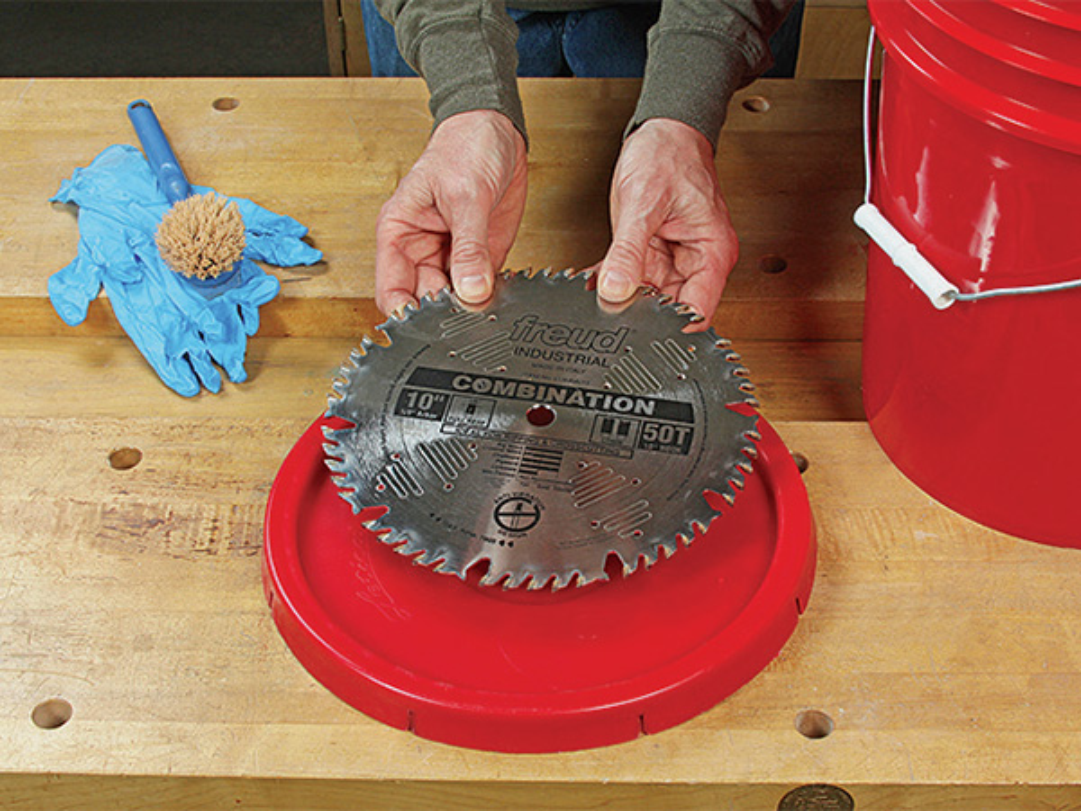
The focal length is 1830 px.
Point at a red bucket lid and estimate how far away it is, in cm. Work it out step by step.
Position in the image: (534, 635)
Opposite edges: (274, 619), (799, 613)
Size in pixels = √((799 - 274)² + (619 - 613)²) = 525 px
Real size ≈ 30.6 cm
Distance from the camera = focal length × real size / size in pixels = 1830 × 30.6 / 525 = 106.7 cm
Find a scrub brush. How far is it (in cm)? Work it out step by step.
Position in the image: (190, 215)
Opposite edges: (134, 101), (220, 274)
Size in pixels = √((220 - 134)² + (274 - 101)²) = 193 px
Real size ≈ 13.5 cm
Distance from the camera = focal length × real size / size in pixels = 1830 × 13.5 / 193 = 128.0 cm
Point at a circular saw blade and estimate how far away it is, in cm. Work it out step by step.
Position in the image: (541, 431)
Opposite edges: (328, 438), (753, 424)
Size in pixels = √((753 - 328)² + (438 - 424)²) = 425 px
Real size ≈ 25.6 cm
Distance from the camera = focal length × real size / size in pixels = 1830 × 25.6 / 425 = 110.2 cm
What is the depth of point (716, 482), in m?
1.071
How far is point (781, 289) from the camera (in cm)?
132.8
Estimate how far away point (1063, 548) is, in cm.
114.1
